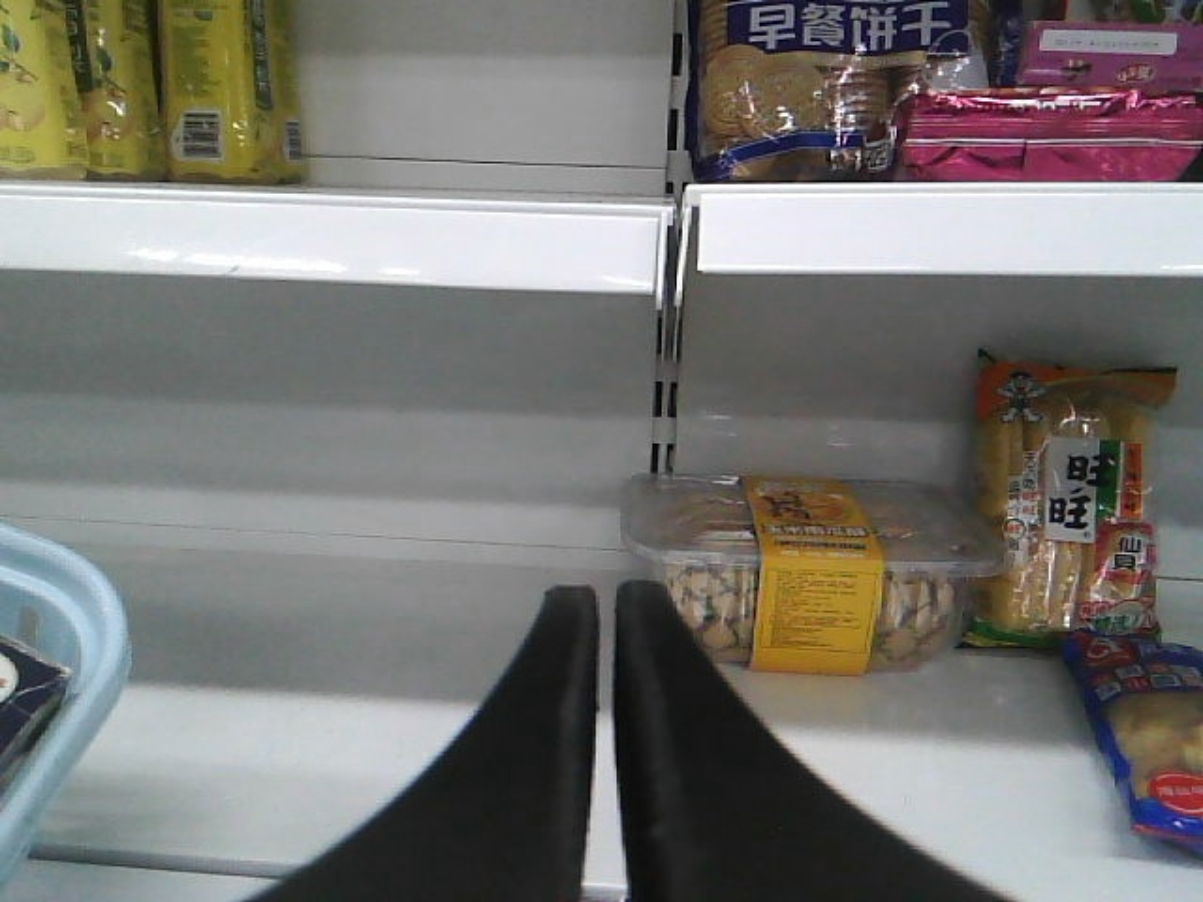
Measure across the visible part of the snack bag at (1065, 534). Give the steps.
Actual size: about 18.3 cm
Endpoints: (1059, 637), (1077, 369)
Size in the image = sqrt((1077 - 1059)^2 + (637 - 369)^2) = 269 px
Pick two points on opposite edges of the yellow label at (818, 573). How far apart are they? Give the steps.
Actual size: about 7.2 cm
Endpoints: (760, 576), (882, 571)
Size in the image = sqrt((882 - 760)^2 + (576 - 571)^2) = 122 px
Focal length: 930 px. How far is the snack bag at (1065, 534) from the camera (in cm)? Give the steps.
Distance from the camera = focal length * actual size / size in the image = 930 * 18.3 / 269 = 63.3 cm
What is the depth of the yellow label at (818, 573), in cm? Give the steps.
Distance from the camera = focal length * actual size / size in the image = 930 * 7.2 / 122 = 54.9 cm
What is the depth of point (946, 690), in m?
0.58
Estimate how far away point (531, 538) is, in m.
0.75
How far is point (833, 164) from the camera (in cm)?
55.3
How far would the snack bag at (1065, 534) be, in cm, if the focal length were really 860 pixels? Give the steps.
Distance from the camera = focal length * actual size / size in the image = 860 * 18.3 / 269 = 58.5 cm
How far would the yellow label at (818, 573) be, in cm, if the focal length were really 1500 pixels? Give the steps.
Distance from the camera = focal length * actual size / size in the image = 1500 * 7.2 / 122 = 88.5 cm
